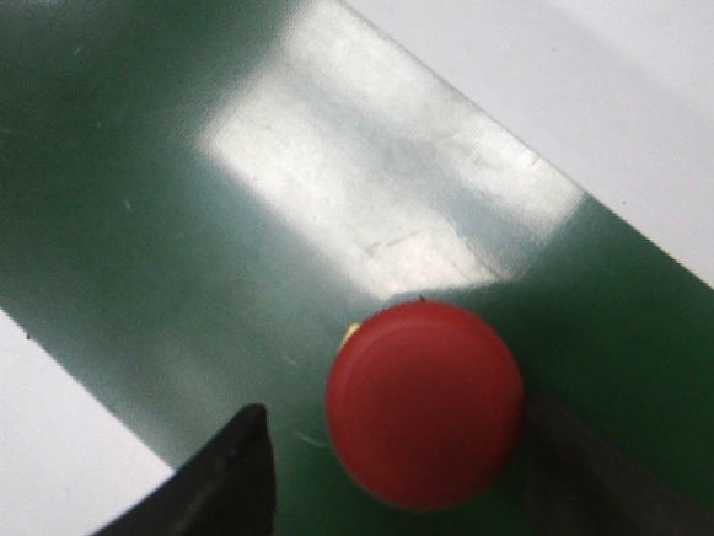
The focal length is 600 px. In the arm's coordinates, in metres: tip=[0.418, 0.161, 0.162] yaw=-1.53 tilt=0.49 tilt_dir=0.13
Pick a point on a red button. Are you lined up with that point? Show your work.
Red button: at (424, 402)
Where the gripper would land: (406, 441)
Offset right in the picture ≈ 0.003 m
Offset up in the picture ≈ 0.008 m
Picture right, in the arm's axes = (cos(yaw), sin(yaw)) = (cos(-1.53), sin(-1.53)) = (0.041, -0.999)
Picture up, in the arm's axes = (-sin(yaw), cos(yaw)) = (0.999, 0.041)
Move = offset right × picture right + offset up × picture up = 0.003 × (0.041, -0.999) + 0.008 × (0.999, 0.041) = (0.008, -0.003) m
Goal = tip + move = (0.418, 0.161) + (0.008, -0.003) = (0.426, 0.158) m
Distance to move = √(0.008² + (-0.003)²) = 0.009 m
Lined up (within 0.02 m)? 0.009 < 0.02, so yes
